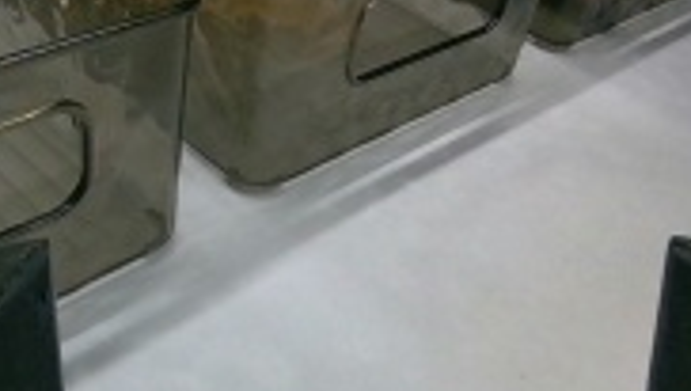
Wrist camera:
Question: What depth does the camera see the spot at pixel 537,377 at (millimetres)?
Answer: 224

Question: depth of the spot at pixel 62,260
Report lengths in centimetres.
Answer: 20.3

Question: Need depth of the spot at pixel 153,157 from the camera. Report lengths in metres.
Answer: 0.210

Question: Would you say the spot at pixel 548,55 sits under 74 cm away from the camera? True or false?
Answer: True.

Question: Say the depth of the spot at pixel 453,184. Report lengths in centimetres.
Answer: 28.7

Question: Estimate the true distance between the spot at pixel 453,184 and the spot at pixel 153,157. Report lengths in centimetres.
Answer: 11.5

